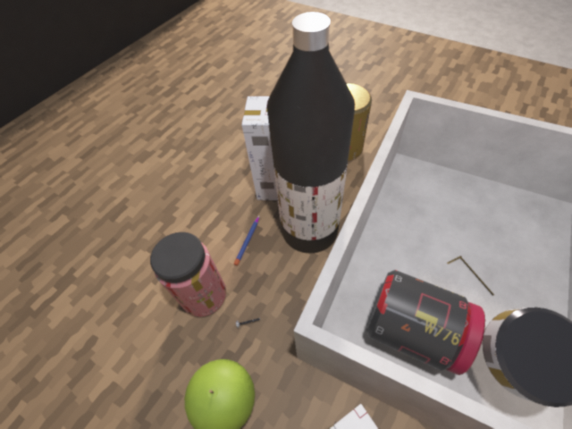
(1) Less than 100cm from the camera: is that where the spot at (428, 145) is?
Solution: Yes
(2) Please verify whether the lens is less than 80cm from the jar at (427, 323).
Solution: Yes
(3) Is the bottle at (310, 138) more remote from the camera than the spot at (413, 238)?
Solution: No
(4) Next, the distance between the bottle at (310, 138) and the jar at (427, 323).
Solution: About 22.5cm
